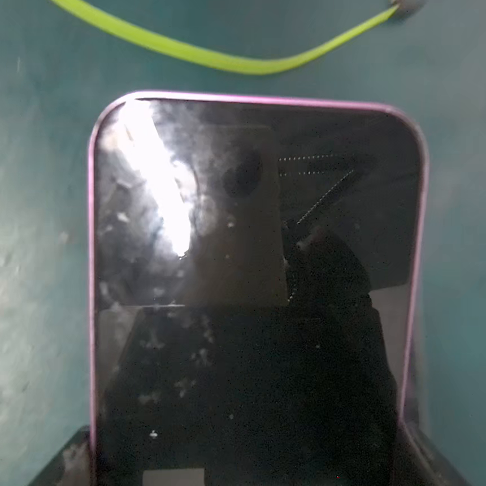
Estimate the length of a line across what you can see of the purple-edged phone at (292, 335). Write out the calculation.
Real size: about 6.8 cm
Endpoints: (91, 335), (409, 335)
Size in the image = 409 - 91 = 318 px
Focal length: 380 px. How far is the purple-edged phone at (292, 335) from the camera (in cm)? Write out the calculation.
Depth = focal length * real size / size in the image = 380 * 6.8 / 318 = 8.1 cm
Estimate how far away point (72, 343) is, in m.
0.180
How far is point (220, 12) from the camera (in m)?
0.230
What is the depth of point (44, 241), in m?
0.182
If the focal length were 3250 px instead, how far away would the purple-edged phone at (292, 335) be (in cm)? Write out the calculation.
Depth = focal length * real size / size in the image = 3250 * 6.8 / 318 = 69.5 cm
